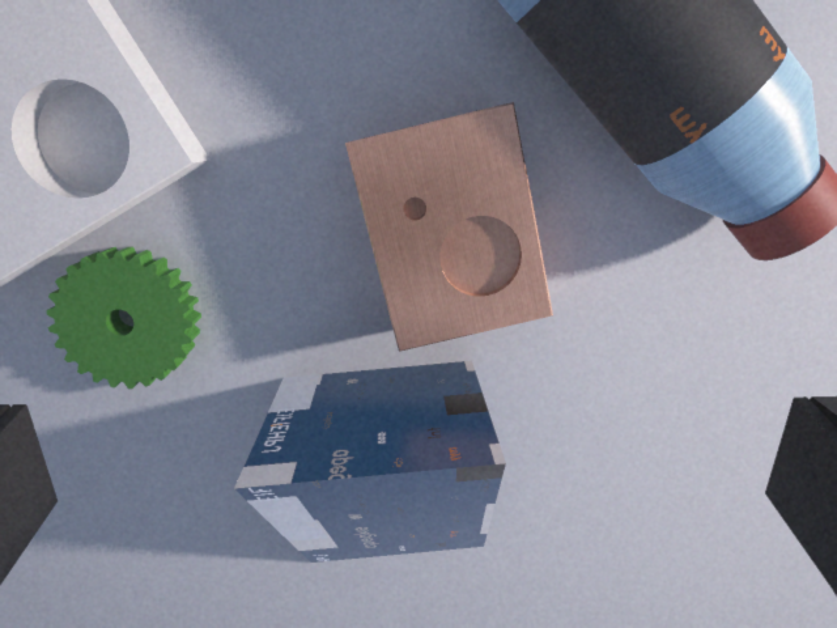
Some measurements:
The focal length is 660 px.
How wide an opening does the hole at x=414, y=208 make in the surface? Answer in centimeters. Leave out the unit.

0.7

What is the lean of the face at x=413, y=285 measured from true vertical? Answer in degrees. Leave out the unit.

90

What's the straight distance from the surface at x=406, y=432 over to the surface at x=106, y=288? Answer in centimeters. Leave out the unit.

10.3

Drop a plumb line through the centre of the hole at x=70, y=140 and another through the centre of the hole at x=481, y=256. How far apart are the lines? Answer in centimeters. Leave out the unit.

11.9

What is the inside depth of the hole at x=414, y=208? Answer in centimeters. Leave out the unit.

0.5

